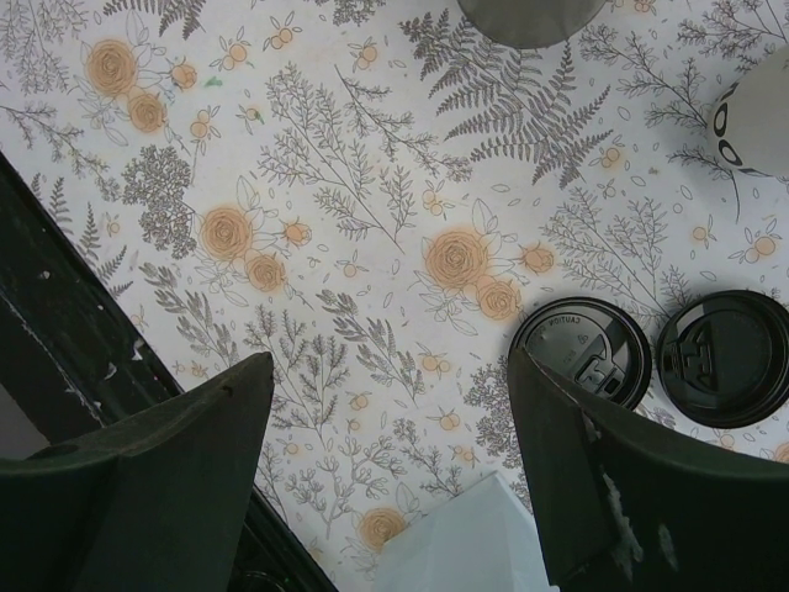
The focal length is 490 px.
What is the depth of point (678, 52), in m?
0.307
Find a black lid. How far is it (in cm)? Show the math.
Position in the image: (587, 339)
Opposite edges: (534, 312), (650, 374)
Span in the image = sqrt((650 - 534)^2 + (374 - 312)^2) = 132 px
Real span ≈ 8.6 cm
Distance from the camera = focal length * real span / span in the image = 490 * 8.6 / 132 = 31.9 cm
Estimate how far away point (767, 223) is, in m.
0.315
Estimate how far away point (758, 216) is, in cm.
31.5
